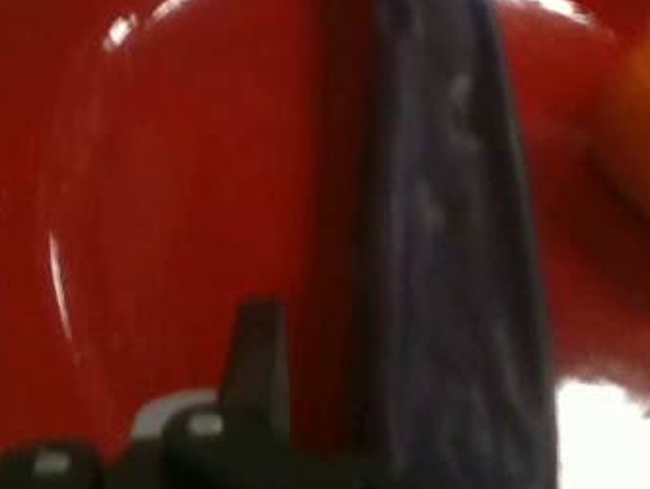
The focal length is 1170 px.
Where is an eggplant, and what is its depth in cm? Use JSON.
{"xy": [458, 373], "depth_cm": 21.8}
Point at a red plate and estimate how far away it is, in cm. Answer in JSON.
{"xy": [129, 158], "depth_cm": 27.1}
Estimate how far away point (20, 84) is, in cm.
26.4
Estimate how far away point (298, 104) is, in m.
0.28
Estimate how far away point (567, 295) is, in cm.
26.8
